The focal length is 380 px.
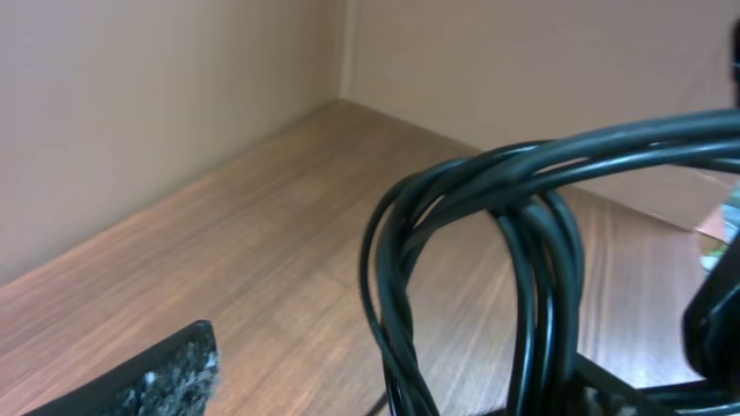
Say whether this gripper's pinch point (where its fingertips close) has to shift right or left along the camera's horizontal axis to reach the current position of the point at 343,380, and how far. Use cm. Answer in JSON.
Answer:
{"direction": "left", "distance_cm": 2.8}

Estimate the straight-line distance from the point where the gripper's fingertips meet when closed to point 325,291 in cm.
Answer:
41.0

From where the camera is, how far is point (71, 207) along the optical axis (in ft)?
1.62

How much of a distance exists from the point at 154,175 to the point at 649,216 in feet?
2.89

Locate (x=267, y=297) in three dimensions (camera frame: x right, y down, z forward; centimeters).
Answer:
(-13.1, 11.3, 47.5)

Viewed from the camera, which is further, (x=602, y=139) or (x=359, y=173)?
(x=359, y=173)

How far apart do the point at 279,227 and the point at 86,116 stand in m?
0.28

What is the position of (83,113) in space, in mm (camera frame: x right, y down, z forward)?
(-356, -118, 460)

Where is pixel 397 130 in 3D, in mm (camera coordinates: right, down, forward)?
(60, -178, 846)

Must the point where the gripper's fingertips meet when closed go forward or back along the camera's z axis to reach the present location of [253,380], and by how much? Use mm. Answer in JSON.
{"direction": "forward", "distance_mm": 300}

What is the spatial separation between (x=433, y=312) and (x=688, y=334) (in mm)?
437

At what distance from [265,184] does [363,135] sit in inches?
10.25

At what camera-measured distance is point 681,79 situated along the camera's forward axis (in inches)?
23.33

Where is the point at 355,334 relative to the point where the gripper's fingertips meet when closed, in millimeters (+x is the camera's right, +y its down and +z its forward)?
(-17, 118, 356)

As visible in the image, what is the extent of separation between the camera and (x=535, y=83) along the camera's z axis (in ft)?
2.30

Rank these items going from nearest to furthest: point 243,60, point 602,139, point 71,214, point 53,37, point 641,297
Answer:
point 602,139 → point 53,37 → point 71,214 → point 641,297 → point 243,60

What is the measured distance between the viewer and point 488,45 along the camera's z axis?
71.0 centimetres

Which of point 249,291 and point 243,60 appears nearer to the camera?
point 249,291

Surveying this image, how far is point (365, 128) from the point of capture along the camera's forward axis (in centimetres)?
83.5

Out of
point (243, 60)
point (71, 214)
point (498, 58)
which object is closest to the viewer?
point (71, 214)

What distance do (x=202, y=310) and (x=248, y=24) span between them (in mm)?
455

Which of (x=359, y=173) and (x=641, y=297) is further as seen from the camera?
(x=359, y=173)

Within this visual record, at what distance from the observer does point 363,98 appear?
36.02 inches

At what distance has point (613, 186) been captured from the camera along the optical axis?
2.376ft

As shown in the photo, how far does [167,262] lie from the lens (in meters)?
0.50

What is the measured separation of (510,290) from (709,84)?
0.46 meters

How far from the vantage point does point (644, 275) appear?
0.58 meters
